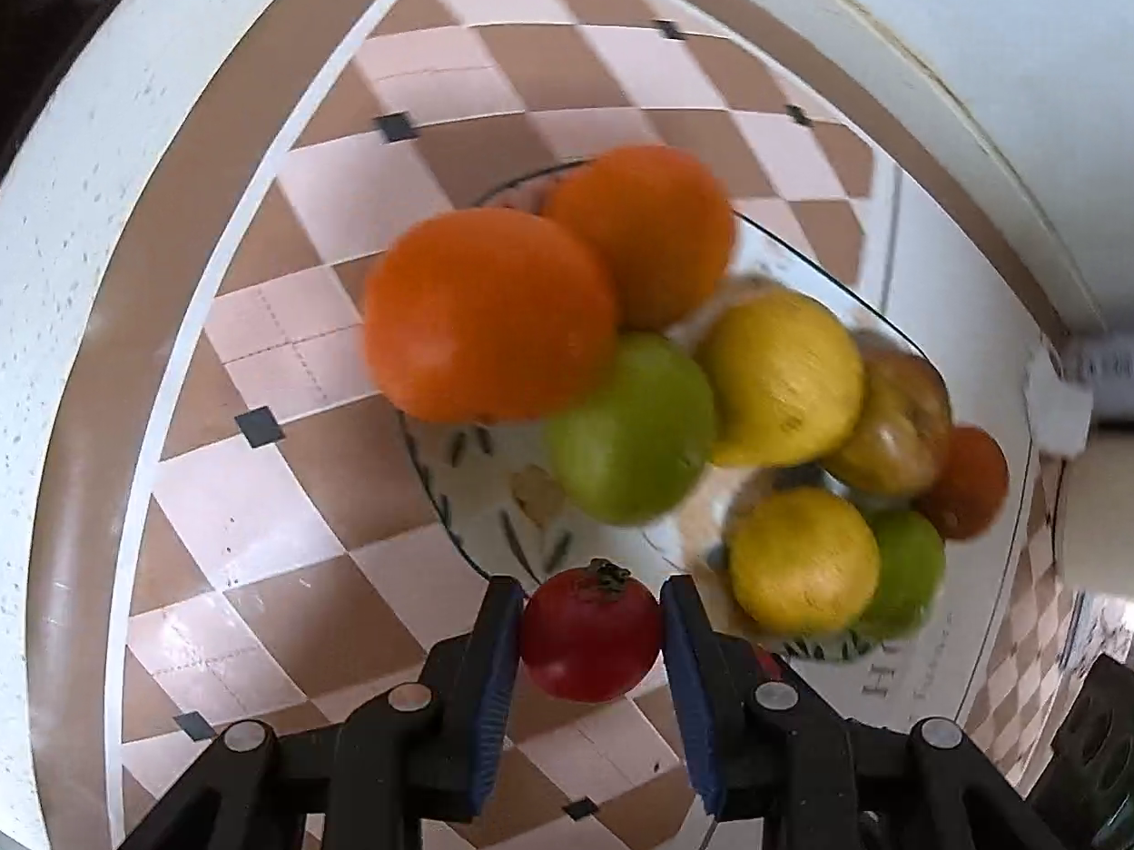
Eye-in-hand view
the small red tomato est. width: 31mm.
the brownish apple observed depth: 188mm.
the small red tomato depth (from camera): 108mm.
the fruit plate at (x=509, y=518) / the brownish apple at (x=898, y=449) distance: 146mm.
